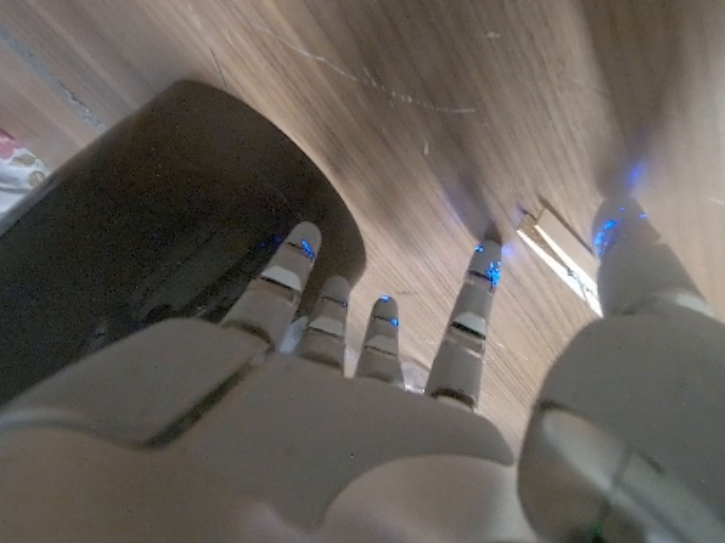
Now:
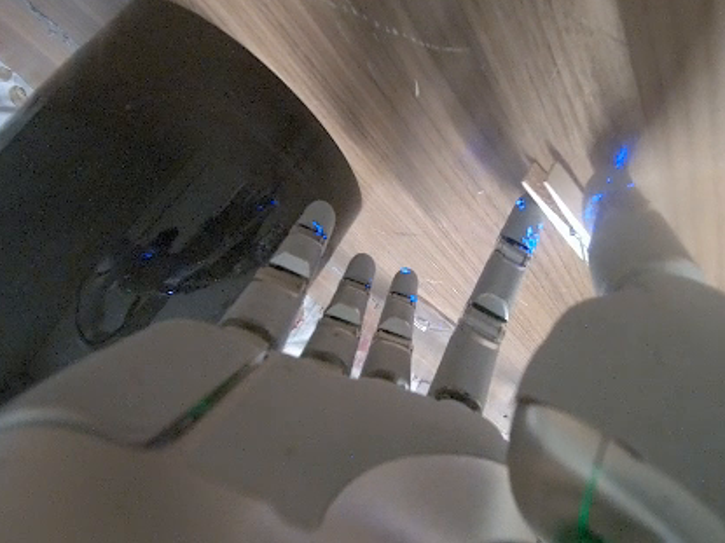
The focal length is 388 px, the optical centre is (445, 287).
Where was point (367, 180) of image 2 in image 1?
[373, 240]
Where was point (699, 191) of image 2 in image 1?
[685, 224]
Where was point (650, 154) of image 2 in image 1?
[640, 192]
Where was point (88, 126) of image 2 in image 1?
[118, 184]
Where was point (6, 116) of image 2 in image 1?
[20, 196]
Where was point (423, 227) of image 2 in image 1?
[425, 284]
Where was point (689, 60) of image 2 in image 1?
[664, 106]
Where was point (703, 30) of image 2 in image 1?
[673, 81]
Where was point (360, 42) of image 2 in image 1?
[377, 110]
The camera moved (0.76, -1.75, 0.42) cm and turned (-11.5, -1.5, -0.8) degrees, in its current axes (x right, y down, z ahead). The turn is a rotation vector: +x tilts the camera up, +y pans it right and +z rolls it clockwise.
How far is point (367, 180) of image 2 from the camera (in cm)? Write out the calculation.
In image 1: (373, 240)
Lens distortion: small, but non-square pixels can throw off triangulation
Depth by eye ≈ 22.7 cm
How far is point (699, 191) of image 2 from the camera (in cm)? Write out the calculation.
In image 1: (685, 224)
Lens distortion: small
With the camera's turn undone = (685, 224) rotated by (11.5, 1.5, 0.8) degrees = (715, 142)
Parallax in y = 142 - 191 = -49 px
Pixels from centre = 142 - 287 = -145 px
Depth = (focal length × move down - pixels from centre × move ahead) / parallax = (388 × (-1.75) - (-145) × 0.42) / (-49) = (-679 - (-60.9)) / (-49) = -618.1 / (-49) = 12.6 cm
